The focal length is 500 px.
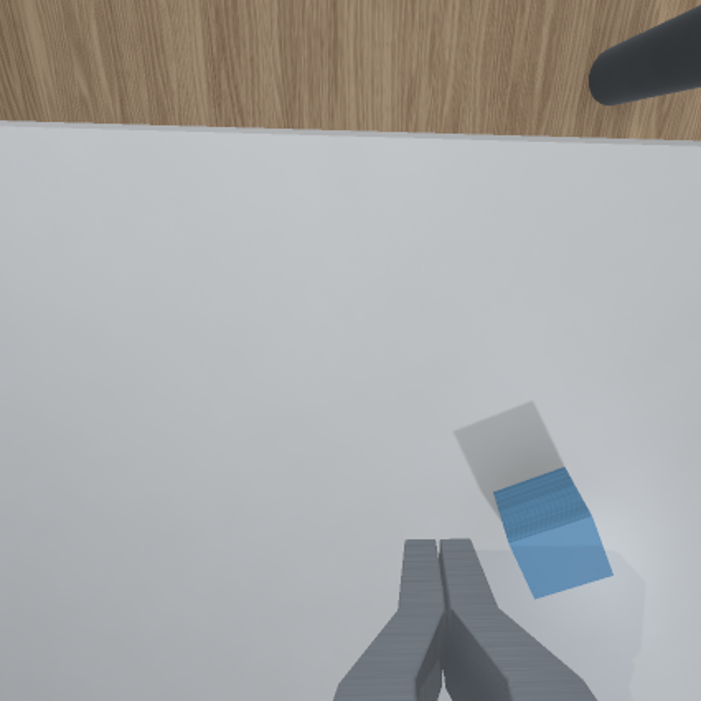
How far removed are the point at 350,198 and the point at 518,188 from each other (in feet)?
0.22

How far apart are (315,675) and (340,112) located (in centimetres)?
90.8

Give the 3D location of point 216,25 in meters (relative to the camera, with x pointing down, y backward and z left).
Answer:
(-0.552, -0.927, 0.226)

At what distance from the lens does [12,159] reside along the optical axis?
0.705 ft

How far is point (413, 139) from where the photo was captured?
0.20 metres

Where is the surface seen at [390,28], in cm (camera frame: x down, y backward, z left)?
(-54.5, -90.6, -7.0)

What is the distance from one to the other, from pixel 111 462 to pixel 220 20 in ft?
2.98

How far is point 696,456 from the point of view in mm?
239

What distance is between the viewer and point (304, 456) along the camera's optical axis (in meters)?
0.26

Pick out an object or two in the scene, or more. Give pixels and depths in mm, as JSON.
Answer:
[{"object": "cube", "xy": [551, 533], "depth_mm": 216}]

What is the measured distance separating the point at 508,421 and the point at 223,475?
149mm

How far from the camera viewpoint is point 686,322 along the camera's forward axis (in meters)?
0.22

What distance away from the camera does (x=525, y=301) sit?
0.22m

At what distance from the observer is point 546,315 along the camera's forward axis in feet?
0.72

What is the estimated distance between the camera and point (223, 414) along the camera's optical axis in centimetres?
25.0
